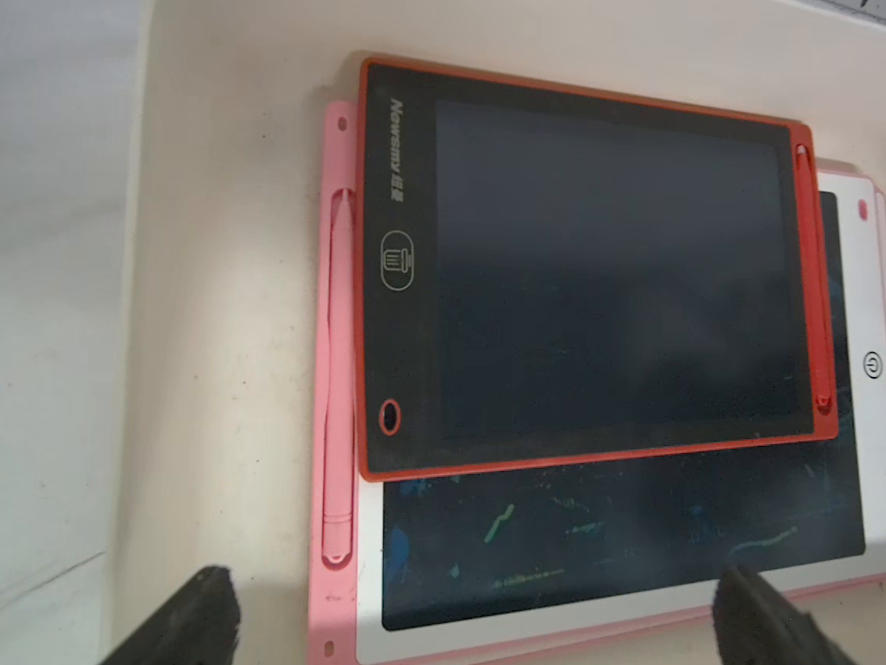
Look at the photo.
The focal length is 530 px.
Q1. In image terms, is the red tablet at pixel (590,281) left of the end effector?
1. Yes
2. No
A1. 2.

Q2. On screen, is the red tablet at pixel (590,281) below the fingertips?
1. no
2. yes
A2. 1.

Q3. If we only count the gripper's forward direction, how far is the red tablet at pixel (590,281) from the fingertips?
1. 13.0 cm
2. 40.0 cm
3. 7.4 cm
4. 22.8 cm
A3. 1.

